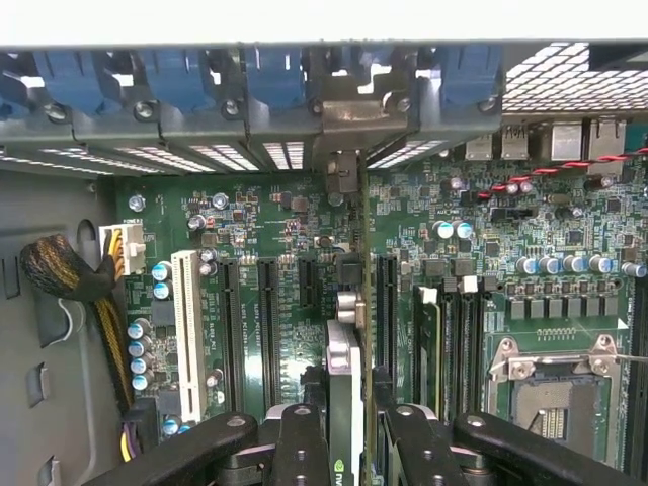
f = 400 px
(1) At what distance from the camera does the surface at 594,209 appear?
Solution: 21.4 centimetres
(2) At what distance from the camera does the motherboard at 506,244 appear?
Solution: 21.4 centimetres
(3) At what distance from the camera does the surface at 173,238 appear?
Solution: 20.6 centimetres
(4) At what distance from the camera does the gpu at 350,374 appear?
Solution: 13.9 centimetres
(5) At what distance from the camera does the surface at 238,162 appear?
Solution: 15.8 centimetres
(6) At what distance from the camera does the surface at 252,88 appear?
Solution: 8.5 centimetres
